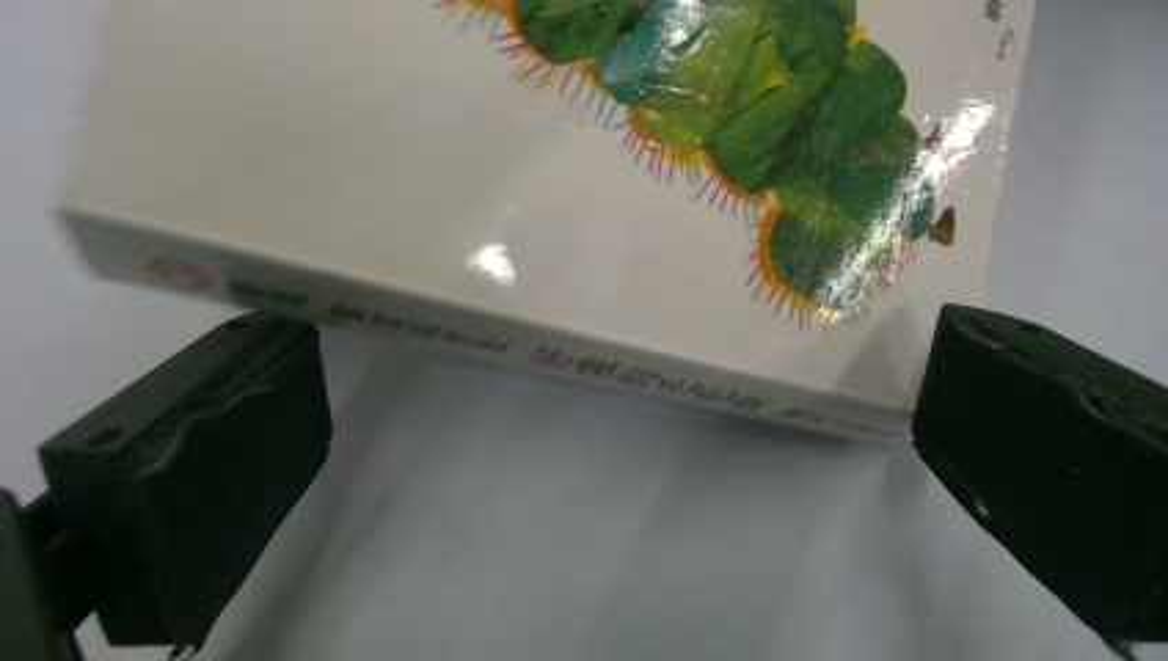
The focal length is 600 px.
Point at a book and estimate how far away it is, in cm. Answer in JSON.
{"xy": [414, 177], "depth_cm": 7.0}
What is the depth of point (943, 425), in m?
0.077
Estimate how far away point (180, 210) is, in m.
0.062
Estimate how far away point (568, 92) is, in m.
0.075
